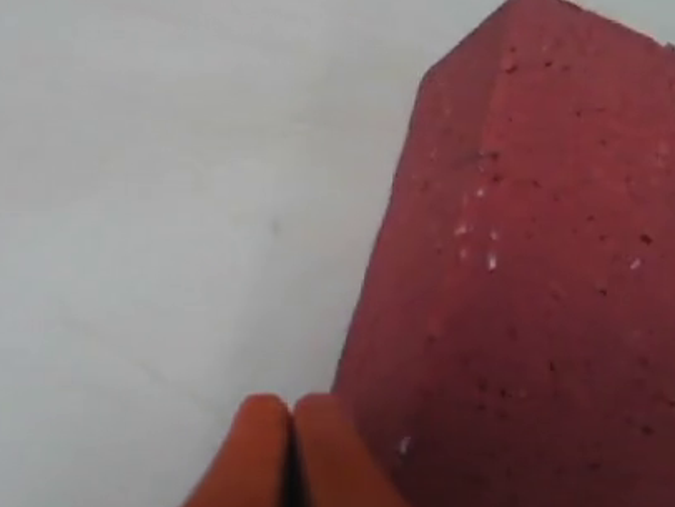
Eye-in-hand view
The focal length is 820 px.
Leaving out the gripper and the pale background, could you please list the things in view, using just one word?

Brick

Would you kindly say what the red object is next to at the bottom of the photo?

It is next to the orange gripper tips.

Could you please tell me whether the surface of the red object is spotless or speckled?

It is speckled with small dark and light marks.

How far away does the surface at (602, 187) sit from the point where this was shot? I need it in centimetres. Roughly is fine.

14

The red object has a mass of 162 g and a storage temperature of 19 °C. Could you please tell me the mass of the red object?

The red object has a mass of 162 g.

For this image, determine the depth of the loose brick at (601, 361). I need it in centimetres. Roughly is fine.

14

